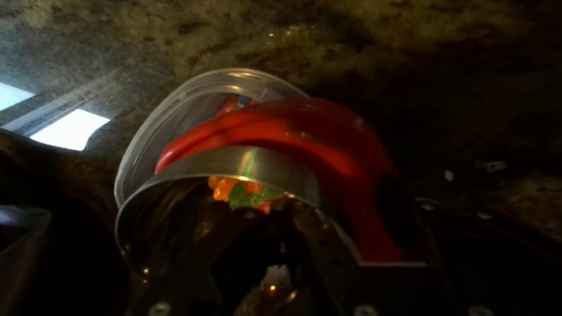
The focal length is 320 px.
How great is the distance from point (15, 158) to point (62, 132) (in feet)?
0.236

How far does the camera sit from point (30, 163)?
0.337 meters

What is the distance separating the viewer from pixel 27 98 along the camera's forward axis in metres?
0.299

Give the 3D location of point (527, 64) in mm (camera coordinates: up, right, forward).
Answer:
(69, 178, 234)

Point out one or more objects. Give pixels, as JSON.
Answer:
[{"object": "red lid", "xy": [281, 122]}]

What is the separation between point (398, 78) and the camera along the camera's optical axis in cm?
25.0

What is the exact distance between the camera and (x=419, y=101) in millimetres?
257

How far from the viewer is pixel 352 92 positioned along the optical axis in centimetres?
26.0

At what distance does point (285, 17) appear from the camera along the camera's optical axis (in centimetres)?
23.8

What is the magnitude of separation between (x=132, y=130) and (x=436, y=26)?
10.64 inches

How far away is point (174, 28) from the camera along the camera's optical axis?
0.252m

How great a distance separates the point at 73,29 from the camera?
0.261 meters

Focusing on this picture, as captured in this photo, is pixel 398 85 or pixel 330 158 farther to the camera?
pixel 398 85

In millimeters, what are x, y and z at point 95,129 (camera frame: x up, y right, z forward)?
(28, -179, 308)

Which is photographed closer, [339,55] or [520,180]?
[339,55]

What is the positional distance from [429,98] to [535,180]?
12.7 cm

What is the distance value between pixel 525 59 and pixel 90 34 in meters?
0.333

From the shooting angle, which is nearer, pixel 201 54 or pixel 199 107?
pixel 199 107
